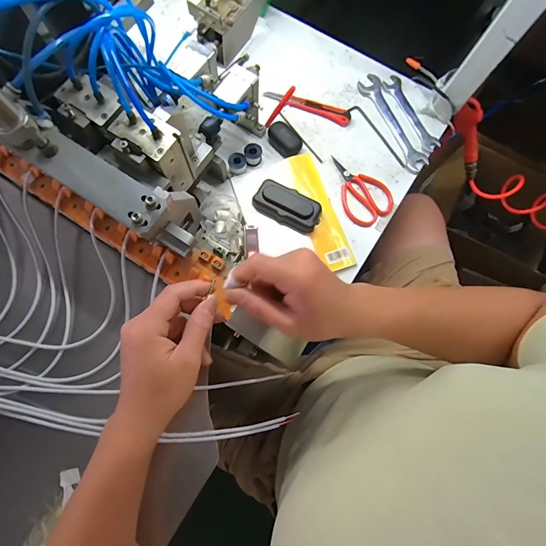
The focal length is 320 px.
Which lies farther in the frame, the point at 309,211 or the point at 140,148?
the point at 309,211

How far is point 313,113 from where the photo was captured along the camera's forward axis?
563 millimetres

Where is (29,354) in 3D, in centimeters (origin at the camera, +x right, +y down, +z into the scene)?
(-27.1, 9.0, 33.9)

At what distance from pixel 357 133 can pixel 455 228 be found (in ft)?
2.496

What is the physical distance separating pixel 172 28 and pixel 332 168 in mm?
416

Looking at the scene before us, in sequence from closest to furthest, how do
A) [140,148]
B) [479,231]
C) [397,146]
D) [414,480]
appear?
1. [414,480]
2. [140,148]
3. [397,146]
4. [479,231]

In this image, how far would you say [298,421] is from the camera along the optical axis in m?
0.435

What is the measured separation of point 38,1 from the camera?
29.4 cm

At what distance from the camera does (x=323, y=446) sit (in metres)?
0.312

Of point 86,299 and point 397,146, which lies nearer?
point 86,299

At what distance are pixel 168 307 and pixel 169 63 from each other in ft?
1.323

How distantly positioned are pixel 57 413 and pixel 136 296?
5.86 inches

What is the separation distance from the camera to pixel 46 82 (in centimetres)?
31.5

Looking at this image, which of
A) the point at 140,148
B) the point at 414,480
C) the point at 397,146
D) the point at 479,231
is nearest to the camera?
the point at 414,480

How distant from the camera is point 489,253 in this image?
2.824ft

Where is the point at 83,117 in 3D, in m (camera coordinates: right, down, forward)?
(-0.206, -0.169, 0.337)

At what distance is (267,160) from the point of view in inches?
21.45

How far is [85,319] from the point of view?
367 millimetres

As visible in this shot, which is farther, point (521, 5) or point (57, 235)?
point (521, 5)

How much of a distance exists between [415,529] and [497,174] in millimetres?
1054

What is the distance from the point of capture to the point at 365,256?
0.513 metres

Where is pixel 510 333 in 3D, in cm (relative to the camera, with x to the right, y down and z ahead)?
(25.0, 6.4, 35.4)

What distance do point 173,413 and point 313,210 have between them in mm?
348
